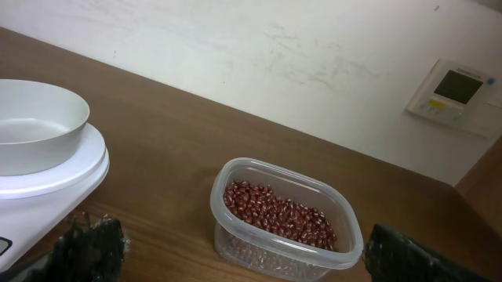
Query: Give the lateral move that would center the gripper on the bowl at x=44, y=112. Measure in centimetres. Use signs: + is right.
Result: -23.9
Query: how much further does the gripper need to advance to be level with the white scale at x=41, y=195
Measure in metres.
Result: 0.123
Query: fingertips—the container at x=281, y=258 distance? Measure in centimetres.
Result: 17.2
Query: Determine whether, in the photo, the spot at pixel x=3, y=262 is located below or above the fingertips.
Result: below
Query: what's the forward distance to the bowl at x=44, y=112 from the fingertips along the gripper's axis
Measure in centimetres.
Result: 20.6
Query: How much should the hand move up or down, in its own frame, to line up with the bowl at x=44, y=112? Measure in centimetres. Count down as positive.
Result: 2.1
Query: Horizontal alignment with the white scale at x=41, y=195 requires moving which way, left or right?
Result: left
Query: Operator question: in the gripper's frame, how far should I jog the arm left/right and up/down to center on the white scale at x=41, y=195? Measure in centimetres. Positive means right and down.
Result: -19.8, 7.6
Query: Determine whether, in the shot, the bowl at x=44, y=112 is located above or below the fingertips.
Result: above
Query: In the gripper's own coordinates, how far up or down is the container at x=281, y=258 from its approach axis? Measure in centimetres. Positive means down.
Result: 13.4
